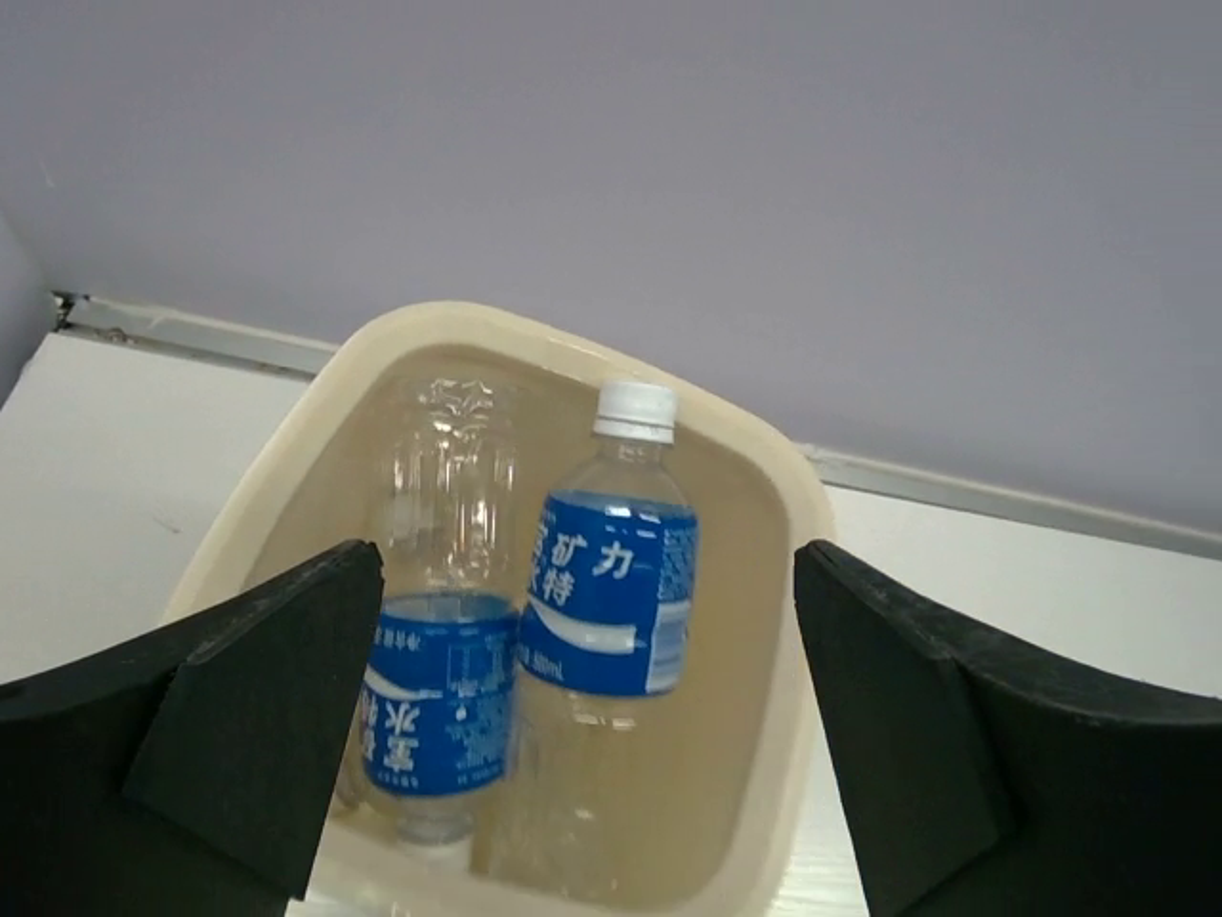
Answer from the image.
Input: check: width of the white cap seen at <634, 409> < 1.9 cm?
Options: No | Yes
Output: No
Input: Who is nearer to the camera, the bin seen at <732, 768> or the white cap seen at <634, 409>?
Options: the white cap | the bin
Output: the bin
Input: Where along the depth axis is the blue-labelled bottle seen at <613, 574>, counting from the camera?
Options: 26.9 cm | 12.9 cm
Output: 26.9 cm
